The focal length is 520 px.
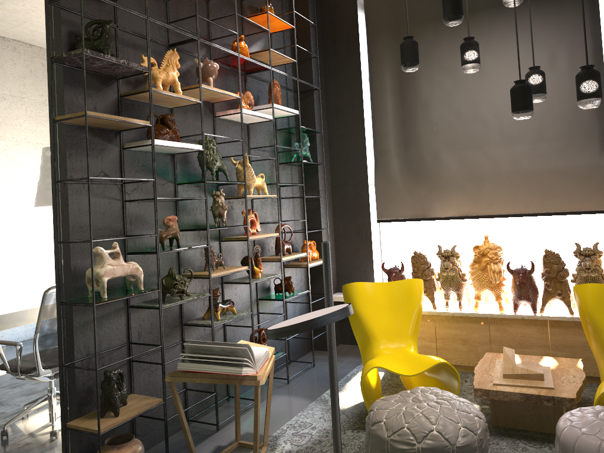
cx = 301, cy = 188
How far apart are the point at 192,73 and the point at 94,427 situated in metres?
2.51

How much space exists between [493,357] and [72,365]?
2.89 meters

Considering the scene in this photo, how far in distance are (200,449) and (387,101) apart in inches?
145

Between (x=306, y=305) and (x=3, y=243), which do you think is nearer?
(x=3, y=243)

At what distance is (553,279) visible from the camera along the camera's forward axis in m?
4.12

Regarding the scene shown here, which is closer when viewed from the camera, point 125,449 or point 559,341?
point 125,449

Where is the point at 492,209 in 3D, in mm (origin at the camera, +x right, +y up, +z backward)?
(1816, -194, -4964)

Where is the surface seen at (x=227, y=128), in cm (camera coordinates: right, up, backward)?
(-62, 51, -440)

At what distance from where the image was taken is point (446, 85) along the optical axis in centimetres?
517

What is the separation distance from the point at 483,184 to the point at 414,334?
1748mm

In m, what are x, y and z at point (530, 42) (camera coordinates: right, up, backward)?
(2.11, 1.35, -4.82)

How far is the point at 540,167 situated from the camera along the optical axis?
477 cm

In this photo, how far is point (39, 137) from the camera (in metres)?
2.90

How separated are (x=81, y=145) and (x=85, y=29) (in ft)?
2.21

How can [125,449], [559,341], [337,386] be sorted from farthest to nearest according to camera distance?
[559,341] > [125,449] > [337,386]

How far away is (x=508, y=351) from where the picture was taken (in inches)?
143

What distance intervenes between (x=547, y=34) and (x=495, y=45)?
0.45 meters

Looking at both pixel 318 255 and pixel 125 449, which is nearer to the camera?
pixel 125 449

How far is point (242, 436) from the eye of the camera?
3.49 meters

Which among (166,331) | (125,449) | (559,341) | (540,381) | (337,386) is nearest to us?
(337,386)

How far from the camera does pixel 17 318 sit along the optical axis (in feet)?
8.92

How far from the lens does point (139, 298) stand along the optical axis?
3.39m

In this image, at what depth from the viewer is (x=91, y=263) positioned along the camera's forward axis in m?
2.75
